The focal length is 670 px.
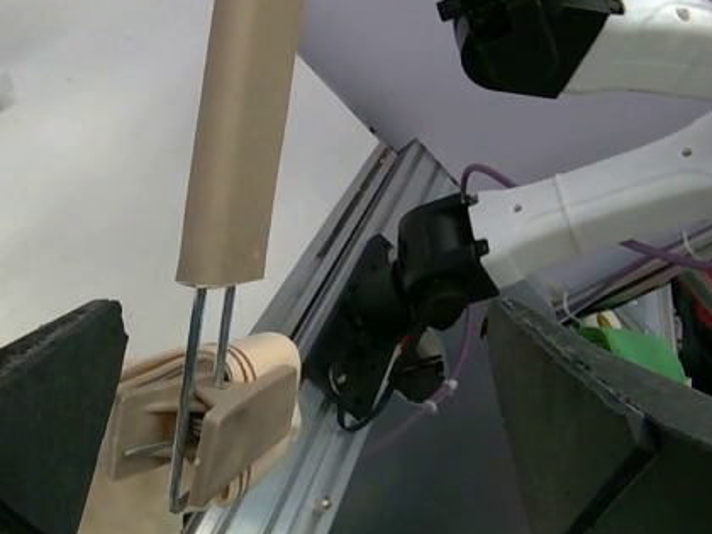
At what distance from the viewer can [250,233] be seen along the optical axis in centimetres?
14.2

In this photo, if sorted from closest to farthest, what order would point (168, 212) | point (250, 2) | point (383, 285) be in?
point (250, 2) < point (168, 212) < point (383, 285)

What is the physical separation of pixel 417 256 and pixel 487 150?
33.3cm

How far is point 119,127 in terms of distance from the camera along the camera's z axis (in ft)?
1.69

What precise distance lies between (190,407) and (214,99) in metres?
0.07

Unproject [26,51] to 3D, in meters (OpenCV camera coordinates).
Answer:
(-0.252, -0.164, 0.487)

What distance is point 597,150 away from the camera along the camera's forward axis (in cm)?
76.4

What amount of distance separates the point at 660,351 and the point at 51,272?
28.04 inches

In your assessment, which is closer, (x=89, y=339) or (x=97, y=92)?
(x=89, y=339)

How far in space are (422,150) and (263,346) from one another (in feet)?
2.18

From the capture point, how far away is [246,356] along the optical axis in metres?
0.17

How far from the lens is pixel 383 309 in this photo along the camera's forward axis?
566 mm

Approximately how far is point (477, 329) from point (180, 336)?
361mm

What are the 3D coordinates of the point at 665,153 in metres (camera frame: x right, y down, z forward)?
(0.214, -0.079, 0.462)

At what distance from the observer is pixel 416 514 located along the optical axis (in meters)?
0.54

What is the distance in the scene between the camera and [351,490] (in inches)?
20.09

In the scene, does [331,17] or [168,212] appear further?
[331,17]

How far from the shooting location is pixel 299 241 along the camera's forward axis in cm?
59.9

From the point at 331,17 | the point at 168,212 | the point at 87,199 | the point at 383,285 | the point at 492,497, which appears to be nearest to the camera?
the point at 87,199

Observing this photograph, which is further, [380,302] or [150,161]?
[380,302]

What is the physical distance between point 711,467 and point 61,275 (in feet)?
1.40

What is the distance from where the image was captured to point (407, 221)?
54.3 centimetres

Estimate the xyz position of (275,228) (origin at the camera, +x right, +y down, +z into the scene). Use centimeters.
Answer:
(-7.2, -3.5, 58.7)
